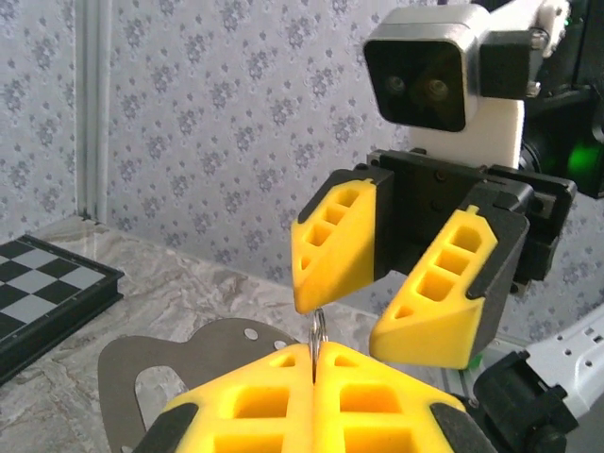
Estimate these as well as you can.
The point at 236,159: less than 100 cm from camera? Yes
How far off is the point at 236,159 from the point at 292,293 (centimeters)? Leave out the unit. 27.3
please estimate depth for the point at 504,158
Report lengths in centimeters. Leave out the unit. 16.1
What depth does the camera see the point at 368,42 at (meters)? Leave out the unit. 0.145
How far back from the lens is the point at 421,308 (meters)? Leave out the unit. 0.125
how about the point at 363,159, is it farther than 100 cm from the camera No
